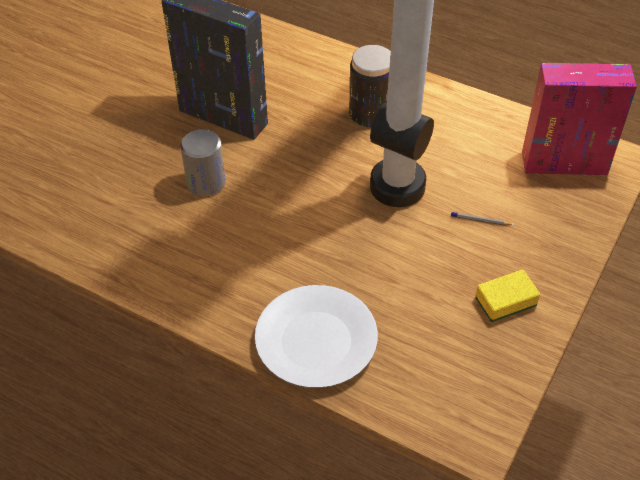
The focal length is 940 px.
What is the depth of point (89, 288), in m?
1.636
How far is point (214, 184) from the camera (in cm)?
175.1
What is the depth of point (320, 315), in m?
1.590
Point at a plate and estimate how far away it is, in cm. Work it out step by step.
Pixel: (316, 336)
Edge pixels: (255, 336), (377, 336)
Size in the image = 377 - 255 = 122 px
True size: about 20.0 cm
Distance = focal length * true size / size in the image = 940 * 20.0 / 122 = 154.1 cm
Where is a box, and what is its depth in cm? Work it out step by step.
Pixel: (577, 118)
Edge pixels: (529, 117), (625, 119)
Size in the image = sqrt((625 - 529)^2 + (119 - 117)^2) = 96 px
True size: about 16.9 cm
Distance = focal length * true size / size in the image = 940 * 16.9 / 96 = 165.5 cm
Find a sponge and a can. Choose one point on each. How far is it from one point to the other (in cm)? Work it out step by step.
Sponge: pixel (507, 295), depth: about 157.5 cm
Can: pixel (203, 162), depth: about 169.9 cm
Difference across the image: about 57.4 cm
Depth difference = 169.9 - 157.5 = 12.4 cm
Total distance = sqrt(difference across the image^2 + depth difference^2) = sqrt(57.4^2 + 12.4^2) = 58.7 cm
